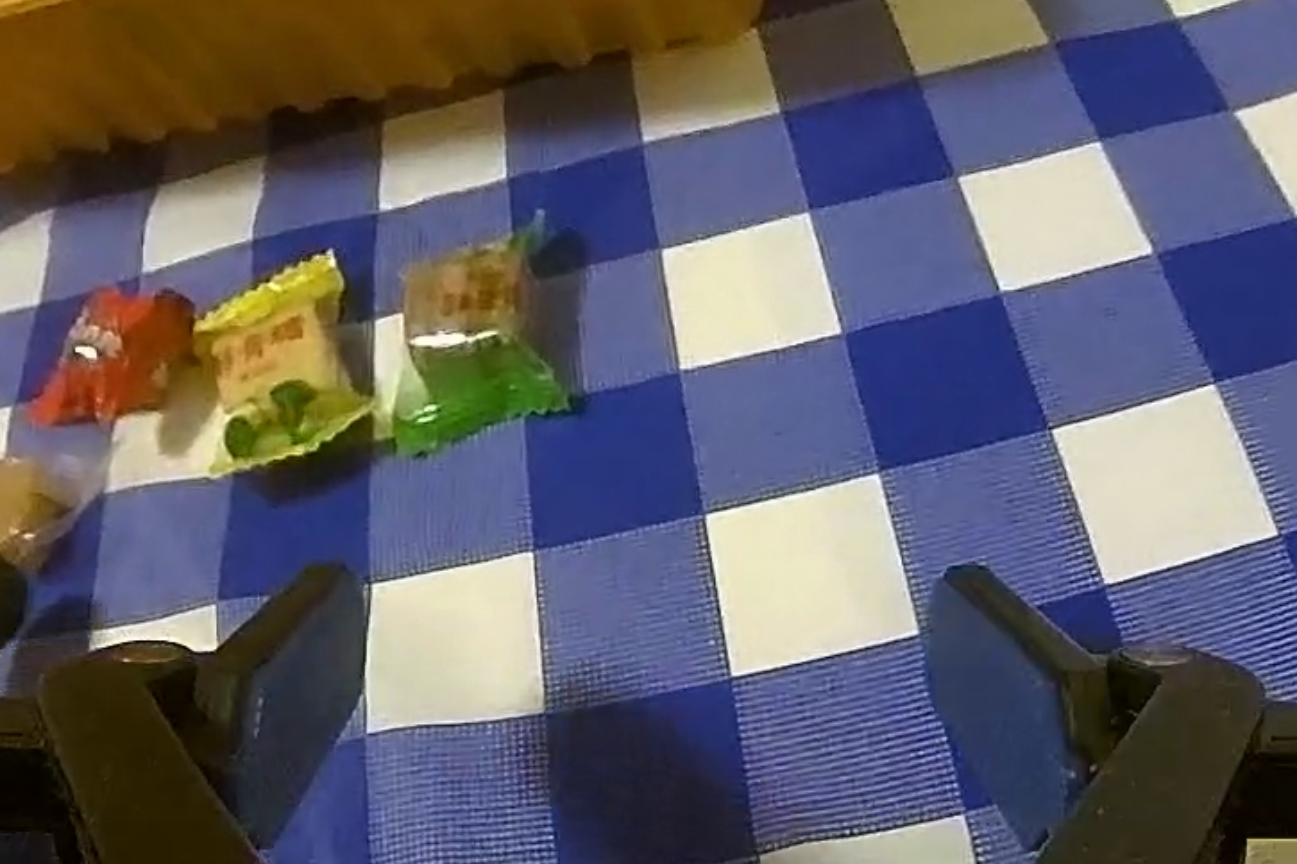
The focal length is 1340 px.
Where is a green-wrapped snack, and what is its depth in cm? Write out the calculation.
Location: (471, 360)
Endpoints: (451, 252), (484, 427)
Span in pixels = √((484 - 451)² + (427 - 252)²) = 178 px
Actual span ≈ 3.1 cm
Depth = focal length · actual span / span in pixels = 1340 · 3.1 / 178 = 23.3 cm
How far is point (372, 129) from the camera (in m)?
0.283
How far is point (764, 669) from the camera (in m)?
0.184
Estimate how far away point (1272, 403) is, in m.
0.191
